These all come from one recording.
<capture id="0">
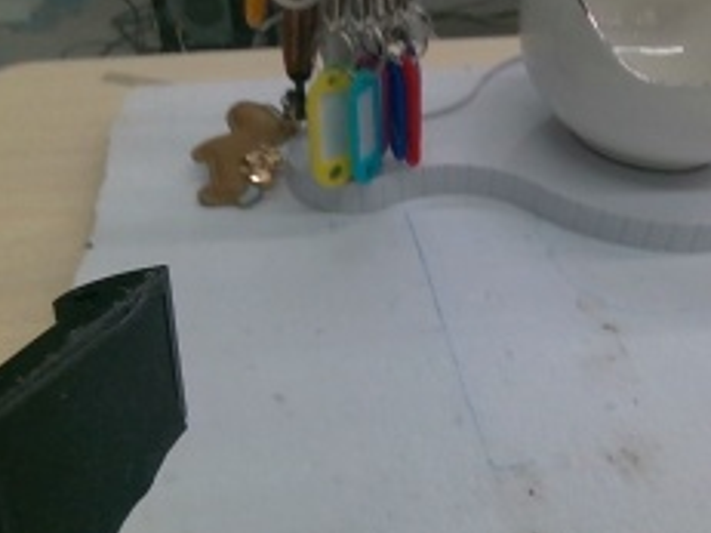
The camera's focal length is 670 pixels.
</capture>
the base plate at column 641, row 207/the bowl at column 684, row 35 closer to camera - the base plate
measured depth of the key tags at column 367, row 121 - 26.5 cm
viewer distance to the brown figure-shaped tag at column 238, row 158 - 30.6 cm
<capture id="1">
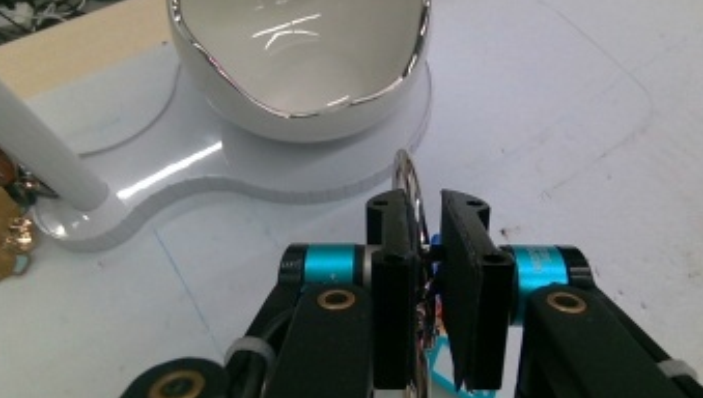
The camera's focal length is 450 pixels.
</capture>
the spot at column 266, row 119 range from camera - 22.3 cm
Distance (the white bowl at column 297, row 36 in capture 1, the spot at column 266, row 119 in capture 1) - 9.2 cm
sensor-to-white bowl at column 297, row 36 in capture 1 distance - 28.9 cm
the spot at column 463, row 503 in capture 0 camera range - 19.2 cm
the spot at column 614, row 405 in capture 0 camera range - 21.4 cm
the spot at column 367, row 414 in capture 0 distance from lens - 21.7 cm
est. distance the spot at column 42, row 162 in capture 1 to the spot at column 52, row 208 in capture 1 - 4.8 cm
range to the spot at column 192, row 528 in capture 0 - 19.2 cm
